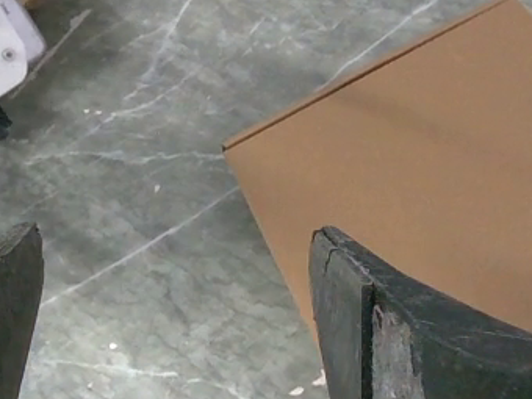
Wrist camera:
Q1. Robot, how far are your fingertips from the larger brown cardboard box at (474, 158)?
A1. approx. 20.9 cm

